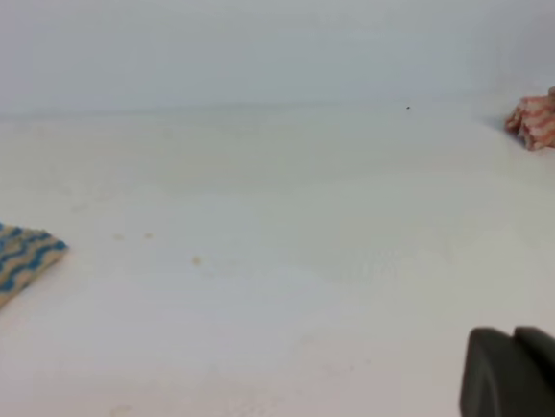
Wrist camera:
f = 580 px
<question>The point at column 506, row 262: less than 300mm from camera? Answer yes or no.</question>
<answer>No.</answer>
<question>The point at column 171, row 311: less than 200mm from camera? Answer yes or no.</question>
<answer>No.</answer>
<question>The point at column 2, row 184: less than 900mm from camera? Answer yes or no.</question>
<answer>Yes.</answer>
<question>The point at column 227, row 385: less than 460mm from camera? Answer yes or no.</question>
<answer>Yes.</answer>
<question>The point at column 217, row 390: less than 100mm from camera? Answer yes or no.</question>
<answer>No.</answer>
